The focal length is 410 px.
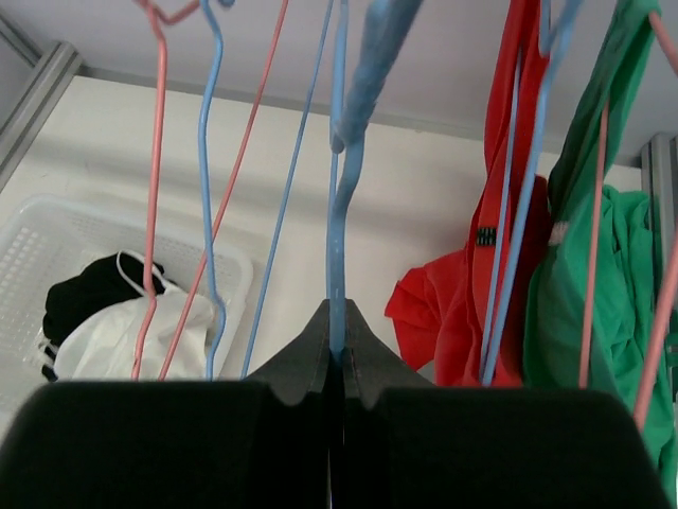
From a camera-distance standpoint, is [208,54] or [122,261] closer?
[122,261]

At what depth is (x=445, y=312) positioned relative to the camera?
0.433m

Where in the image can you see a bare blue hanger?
(339,244)

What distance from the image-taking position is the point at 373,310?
56.3 centimetres

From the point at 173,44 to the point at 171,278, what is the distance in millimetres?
383

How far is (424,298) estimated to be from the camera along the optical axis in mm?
544

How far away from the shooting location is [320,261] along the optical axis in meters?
0.594

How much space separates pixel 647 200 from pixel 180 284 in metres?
0.663

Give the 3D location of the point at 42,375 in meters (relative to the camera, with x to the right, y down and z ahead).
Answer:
(-0.407, 0.159, 0.560)

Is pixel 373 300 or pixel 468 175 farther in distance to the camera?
pixel 468 175

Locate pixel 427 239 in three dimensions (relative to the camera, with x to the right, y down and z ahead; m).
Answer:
(0.125, -0.030, 0.592)

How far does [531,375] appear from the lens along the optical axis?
11.70 inches

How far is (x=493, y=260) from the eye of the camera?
31.9cm

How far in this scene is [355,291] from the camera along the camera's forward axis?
1.883ft

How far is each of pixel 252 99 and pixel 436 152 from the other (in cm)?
33.0

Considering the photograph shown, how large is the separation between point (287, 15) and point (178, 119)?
0.898ft

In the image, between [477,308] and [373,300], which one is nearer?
[477,308]

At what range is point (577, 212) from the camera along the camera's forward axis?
279mm
